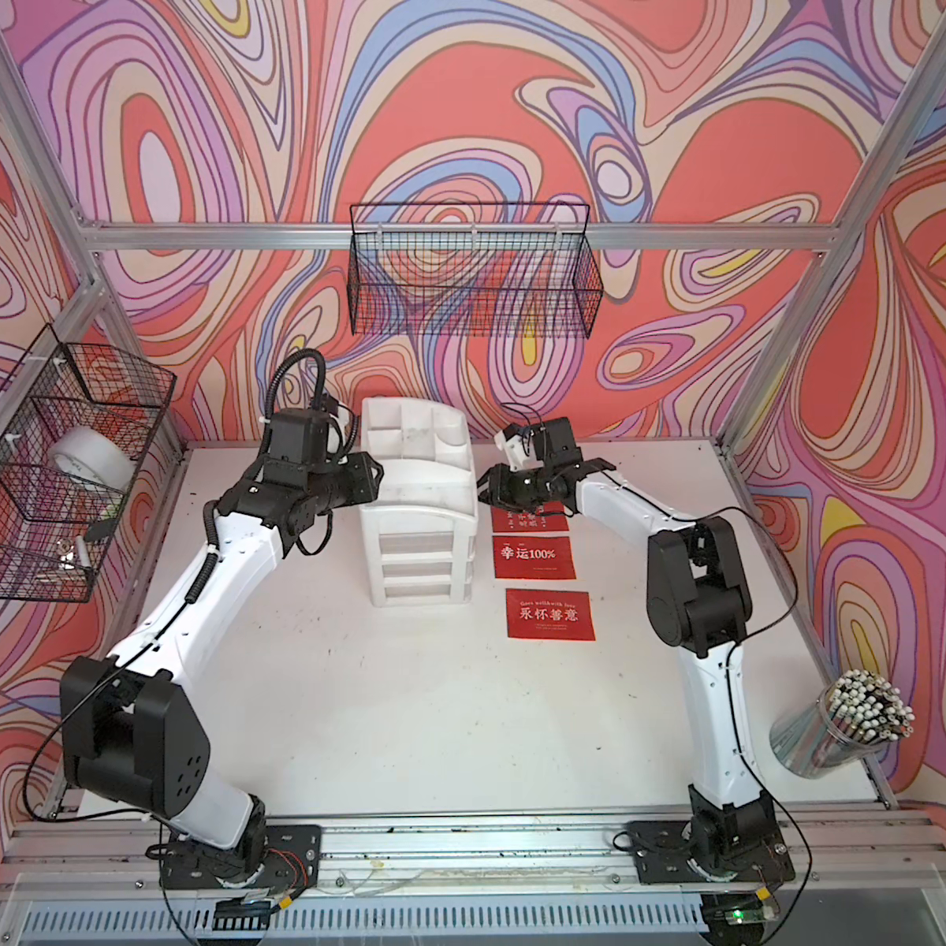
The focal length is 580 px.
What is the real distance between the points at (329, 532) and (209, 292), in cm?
54.5
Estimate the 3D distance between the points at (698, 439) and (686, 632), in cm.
76.9
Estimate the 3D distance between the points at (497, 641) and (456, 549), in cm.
19.1
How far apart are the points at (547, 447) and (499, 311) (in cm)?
31.4
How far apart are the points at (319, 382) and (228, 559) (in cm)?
26.1
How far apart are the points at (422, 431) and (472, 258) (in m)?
0.31
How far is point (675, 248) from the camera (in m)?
0.96
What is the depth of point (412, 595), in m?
0.98
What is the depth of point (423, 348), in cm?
110.1
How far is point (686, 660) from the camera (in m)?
0.64
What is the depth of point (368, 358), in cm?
111.6
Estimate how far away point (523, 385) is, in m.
1.16
